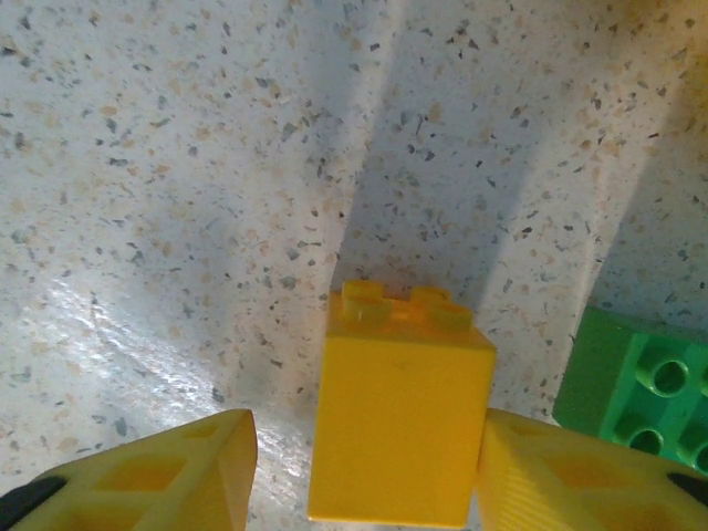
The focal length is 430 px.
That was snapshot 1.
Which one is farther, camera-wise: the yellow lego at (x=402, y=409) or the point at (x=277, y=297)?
the point at (x=277, y=297)
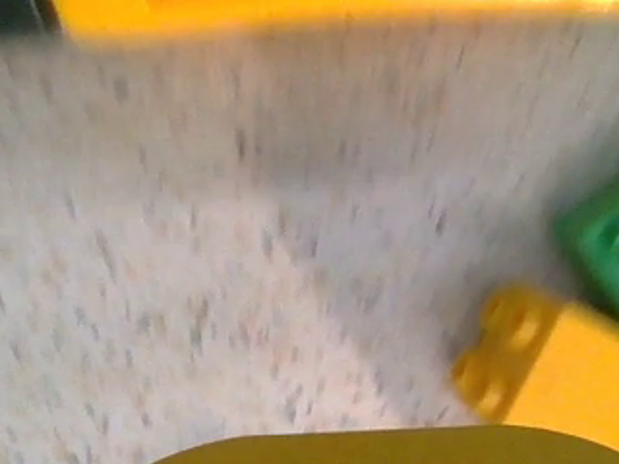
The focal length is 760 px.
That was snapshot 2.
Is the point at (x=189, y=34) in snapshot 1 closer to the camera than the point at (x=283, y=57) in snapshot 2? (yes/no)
yes
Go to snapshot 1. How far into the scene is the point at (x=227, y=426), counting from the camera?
approximately 8 centimetres
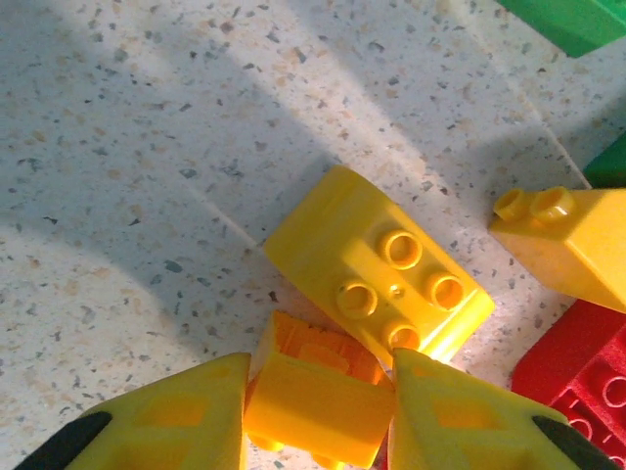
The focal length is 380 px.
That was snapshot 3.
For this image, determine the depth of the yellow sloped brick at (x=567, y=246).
approximately 9 centimetres
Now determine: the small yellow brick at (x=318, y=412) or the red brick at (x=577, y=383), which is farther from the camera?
the red brick
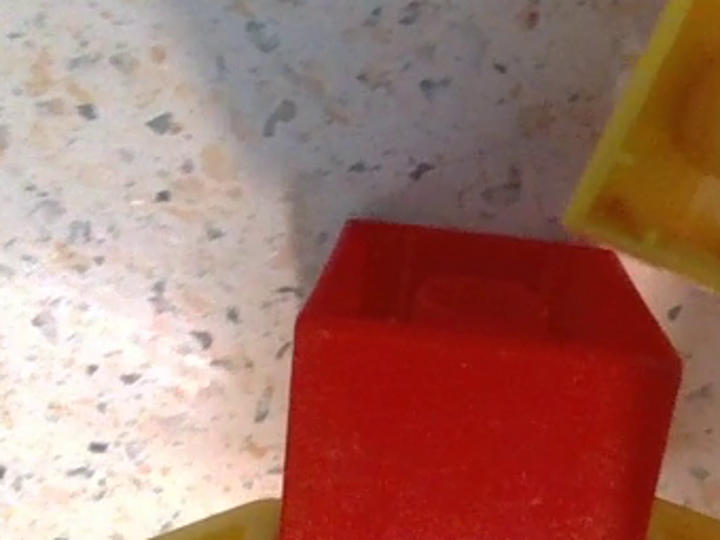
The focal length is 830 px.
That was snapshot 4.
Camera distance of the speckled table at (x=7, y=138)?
approximately 10 centimetres
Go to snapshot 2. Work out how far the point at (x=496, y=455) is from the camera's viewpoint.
approximately 9 centimetres
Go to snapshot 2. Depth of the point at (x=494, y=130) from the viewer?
approximately 18 centimetres
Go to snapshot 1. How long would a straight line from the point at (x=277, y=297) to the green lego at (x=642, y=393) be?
approximately 9 centimetres
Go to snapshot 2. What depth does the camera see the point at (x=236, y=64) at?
approximately 17 centimetres
